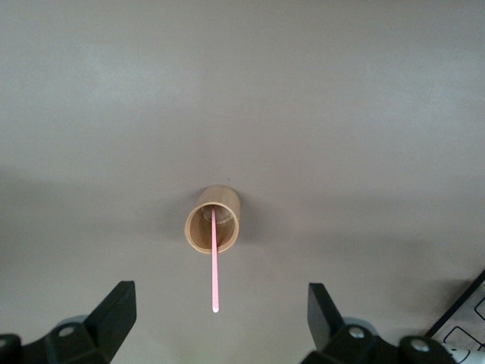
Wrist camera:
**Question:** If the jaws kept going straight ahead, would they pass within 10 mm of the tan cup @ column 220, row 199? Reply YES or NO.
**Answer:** NO.

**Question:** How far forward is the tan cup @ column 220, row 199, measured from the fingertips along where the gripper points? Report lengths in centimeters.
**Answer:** About 28.8 cm, forward only.

